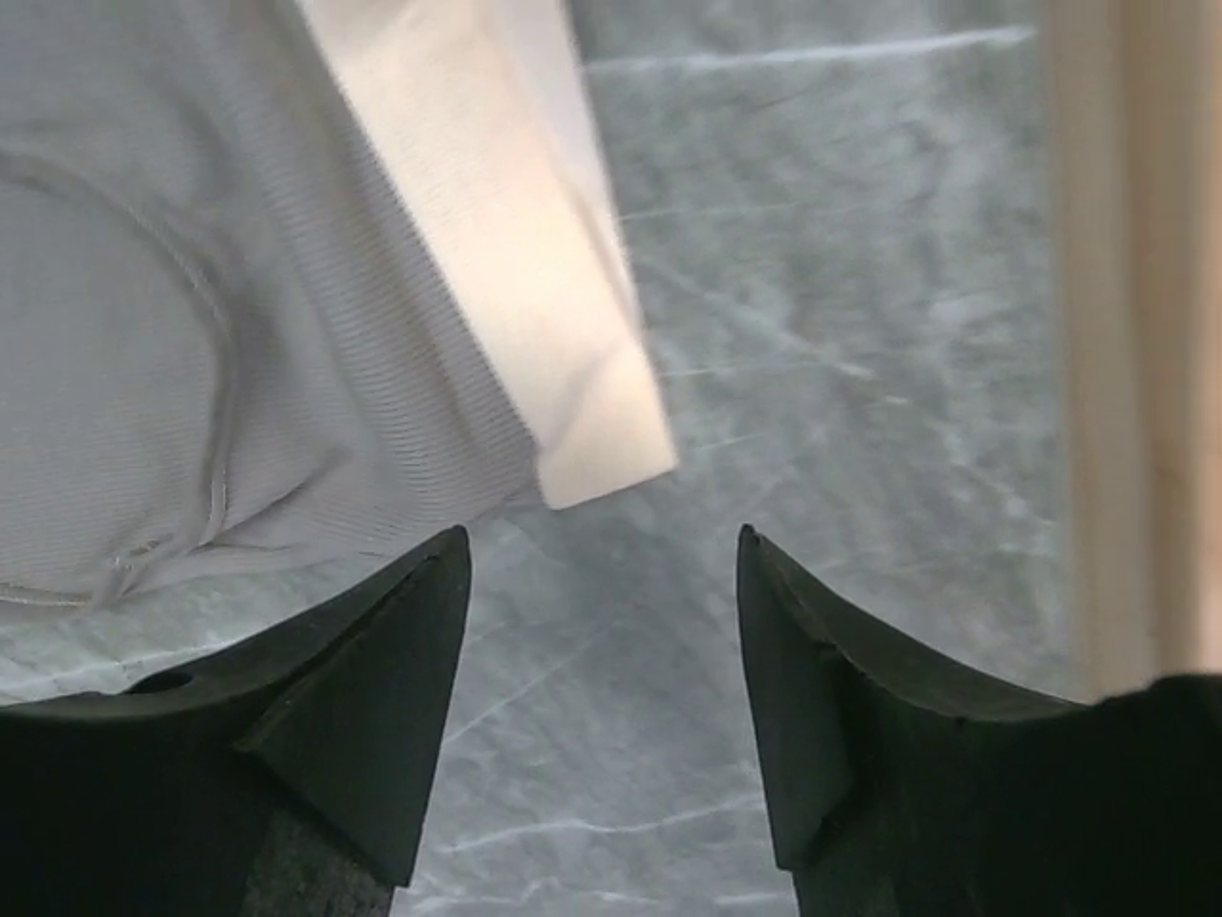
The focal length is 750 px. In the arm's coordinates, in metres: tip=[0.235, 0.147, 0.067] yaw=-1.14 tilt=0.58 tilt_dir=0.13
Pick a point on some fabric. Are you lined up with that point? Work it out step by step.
Fabric: pixel (249, 381)
Spot straight below the gripper: (567, 457)
Gap right in the picture: about -0.077 m
Gap up in the picture: about 0.024 m
Picture right, in the arm's axes = (cos(yaw), sin(yaw)) = (cos(-1.14), sin(-1.14)) = (0.418, -0.909)
Picture up, in the arm's axes = (-sin(yaw), cos(yaw)) = (0.909, 0.418)
Move = gap right * picture right + gap up * picture up = -0.077 * (0.418, -0.909) + 0.024 * (0.909, 0.418) = (-0.010, 0.080) m
Goal = tip + move = (0.235, 0.147) + (-0.010, 0.080) = (0.225, 0.227) m
Distance to move = sqrt((-0.010)^2 + 0.080^2) = 0.081 m
Lined up (within 0.02 m)? 0.081 >= 0.02, so no
